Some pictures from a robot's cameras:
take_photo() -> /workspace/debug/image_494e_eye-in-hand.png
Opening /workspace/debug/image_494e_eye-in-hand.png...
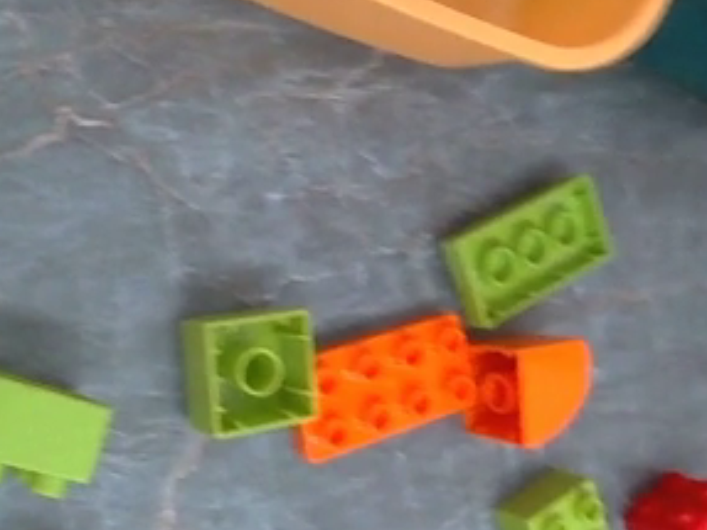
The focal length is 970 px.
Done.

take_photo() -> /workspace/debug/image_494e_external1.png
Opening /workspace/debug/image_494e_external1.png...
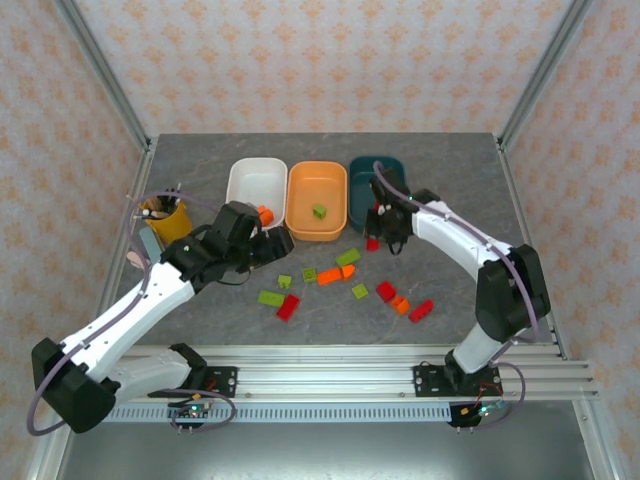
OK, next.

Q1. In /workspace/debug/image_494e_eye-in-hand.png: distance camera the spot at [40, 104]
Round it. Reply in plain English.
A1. That's 26 cm.

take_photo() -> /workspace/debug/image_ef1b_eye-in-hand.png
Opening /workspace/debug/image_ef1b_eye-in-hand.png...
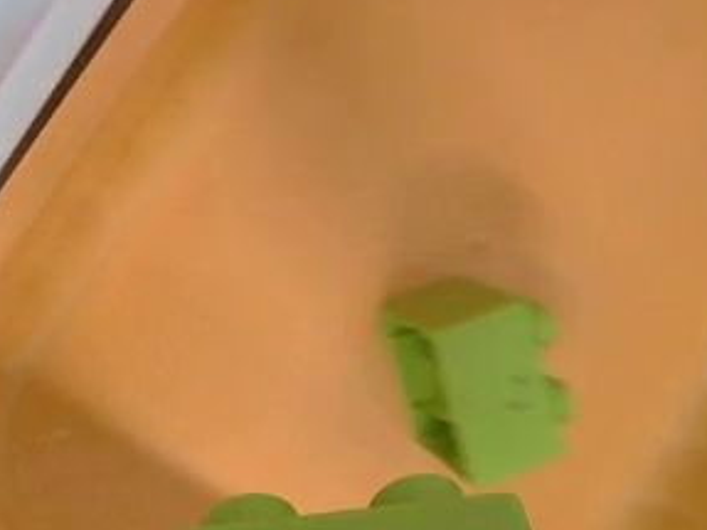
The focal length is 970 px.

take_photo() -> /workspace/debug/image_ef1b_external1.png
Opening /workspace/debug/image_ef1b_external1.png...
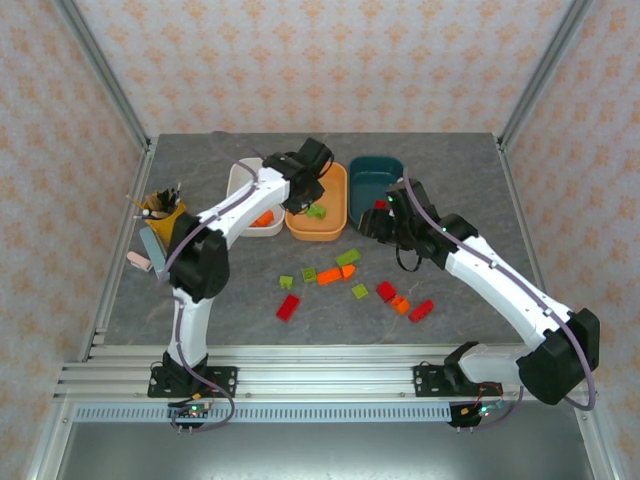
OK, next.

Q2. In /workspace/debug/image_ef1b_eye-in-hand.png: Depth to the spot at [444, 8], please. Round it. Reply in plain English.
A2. The camera is 20 cm from the spot at [444, 8].

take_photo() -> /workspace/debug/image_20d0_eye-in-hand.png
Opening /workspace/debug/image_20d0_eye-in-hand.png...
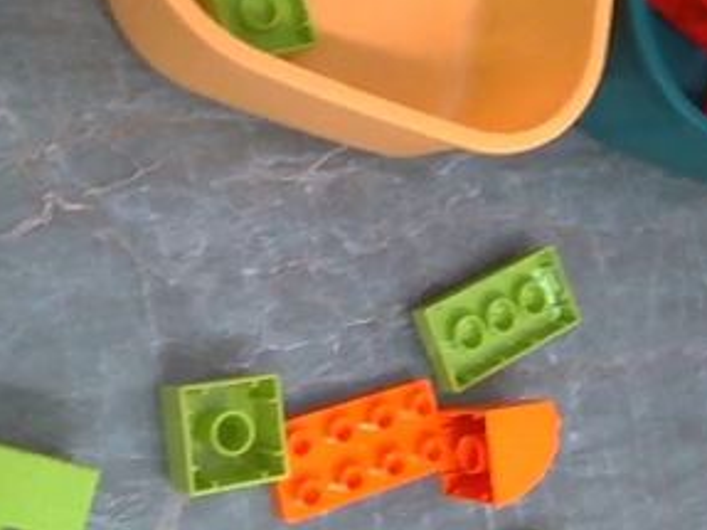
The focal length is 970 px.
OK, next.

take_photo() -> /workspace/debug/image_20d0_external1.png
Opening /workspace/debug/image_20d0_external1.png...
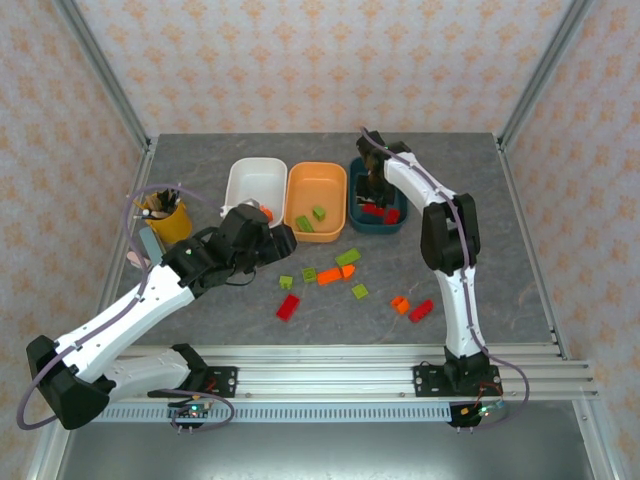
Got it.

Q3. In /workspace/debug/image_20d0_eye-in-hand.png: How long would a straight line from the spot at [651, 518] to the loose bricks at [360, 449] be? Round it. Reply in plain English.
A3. Estimated: 15 cm.

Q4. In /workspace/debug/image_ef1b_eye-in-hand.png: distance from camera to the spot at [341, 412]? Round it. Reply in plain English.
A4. Maybe 20 cm.

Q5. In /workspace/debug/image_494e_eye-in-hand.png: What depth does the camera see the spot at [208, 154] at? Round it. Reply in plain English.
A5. It's about 28 cm away.

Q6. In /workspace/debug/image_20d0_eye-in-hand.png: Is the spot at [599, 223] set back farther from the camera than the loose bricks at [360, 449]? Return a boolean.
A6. true

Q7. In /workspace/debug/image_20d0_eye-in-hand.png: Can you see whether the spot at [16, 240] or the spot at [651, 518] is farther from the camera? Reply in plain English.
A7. The spot at [651, 518] lies farther out.

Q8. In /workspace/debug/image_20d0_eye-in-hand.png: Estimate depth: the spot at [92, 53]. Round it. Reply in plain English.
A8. About 30 cm from the camera.

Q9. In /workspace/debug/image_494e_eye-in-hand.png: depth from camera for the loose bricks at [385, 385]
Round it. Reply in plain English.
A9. That's 30 cm.

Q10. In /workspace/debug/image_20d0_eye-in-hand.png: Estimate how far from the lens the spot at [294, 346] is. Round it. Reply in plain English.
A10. Estimated at 32 cm.

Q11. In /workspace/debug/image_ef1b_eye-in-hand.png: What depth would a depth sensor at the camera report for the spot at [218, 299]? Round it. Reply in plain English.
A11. Looks like 19 cm.

